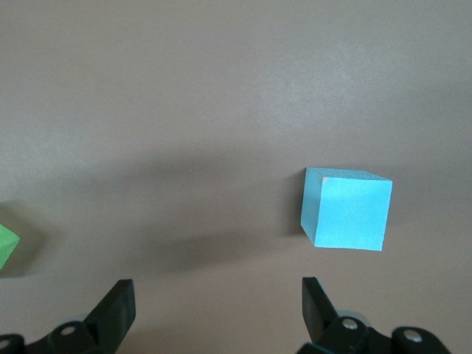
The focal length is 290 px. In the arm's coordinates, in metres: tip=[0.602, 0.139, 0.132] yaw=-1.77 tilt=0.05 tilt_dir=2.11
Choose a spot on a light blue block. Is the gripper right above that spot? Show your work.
Light blue block: pixel (346, 208)
Going straight down, the gripper lands at: (231, 215)
Error right in the picture: about 0.100 m
Error up in the picture: about 0.022 m
Picture right, in the arm's axes = (cos(yaw), sin(yaw)) = (cos(-1.77), sin(-1.77)) = (-0.198, -0.980)
Picture up, in the arm's axes = (-sin(yaw), cos(yaw)) = (0.980, -0.198)
Move = error right * picture right + error up * picture up = 0.100 * (-0.198, -0.980) + 0.022 * (0.980, -0.198) = (0.002, -0.102) m
Target = tip + move = (0.602, 0.139) + (0.002, -0.102) = (0.604, 0.037) m
Distance to move = sqrt(0.002^2 + (-0.102)^2) = 0.102 m
Lined up (within 0.02 m)? 0.102 >= 0.02, so no
